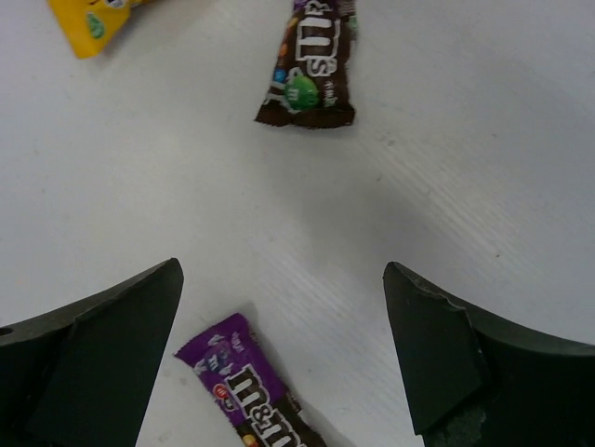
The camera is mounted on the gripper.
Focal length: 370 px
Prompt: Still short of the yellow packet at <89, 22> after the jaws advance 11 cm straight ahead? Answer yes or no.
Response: Yes

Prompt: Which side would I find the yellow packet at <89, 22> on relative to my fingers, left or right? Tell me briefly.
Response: Pretty sure it's left.

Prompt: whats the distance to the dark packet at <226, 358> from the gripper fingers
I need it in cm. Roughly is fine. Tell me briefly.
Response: approx 12 cm

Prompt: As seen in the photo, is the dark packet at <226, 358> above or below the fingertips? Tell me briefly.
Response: In the photo, the dark packet at <226, 358> is below the fingertips.

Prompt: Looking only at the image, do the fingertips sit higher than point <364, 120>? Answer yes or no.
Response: No.

